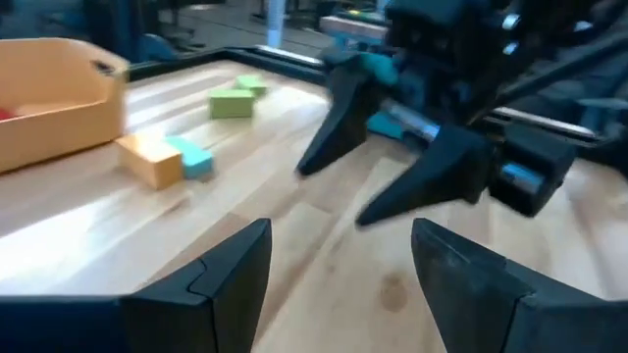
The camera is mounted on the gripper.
Imagine arms parked at each side of the frame. Which arm, right or left, would need to stretch less to reach the teal block at (197, 157)? left
If this photo were flipped left to right, which half would the orange-yellow block at (151, 158) appear in, left or right? right
